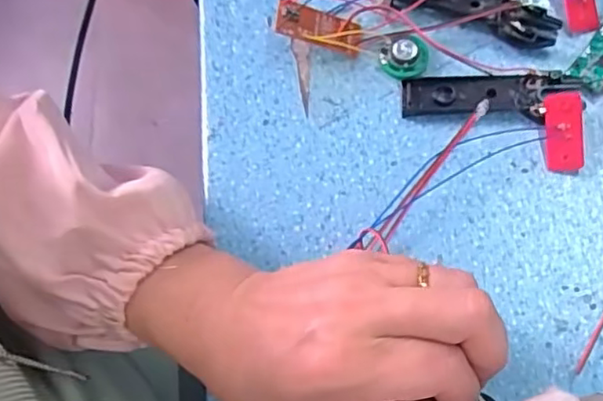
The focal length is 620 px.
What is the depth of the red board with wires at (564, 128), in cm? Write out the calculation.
Edges: (563, 91), (564, 174)
Physical span ≈ 4.2 cm
Apparent span = sqrt((564 - 563)^2 + (174 - 91)^2) = 83 px
Depth = focal length * physical span / apparent span = 620 * 4.2 / 83 = 31.4 cm
